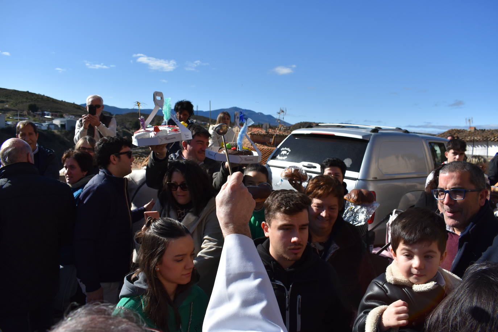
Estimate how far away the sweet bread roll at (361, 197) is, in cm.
374.0
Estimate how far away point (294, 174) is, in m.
3.824
